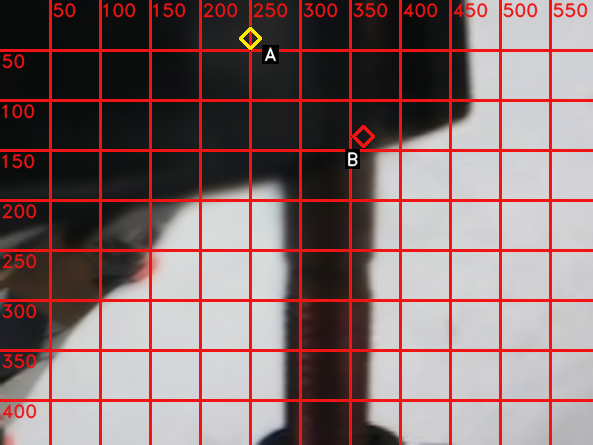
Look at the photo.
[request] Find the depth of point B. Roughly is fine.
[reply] 9 cm or so.
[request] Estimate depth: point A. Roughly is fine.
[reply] Looks like 9 cm.
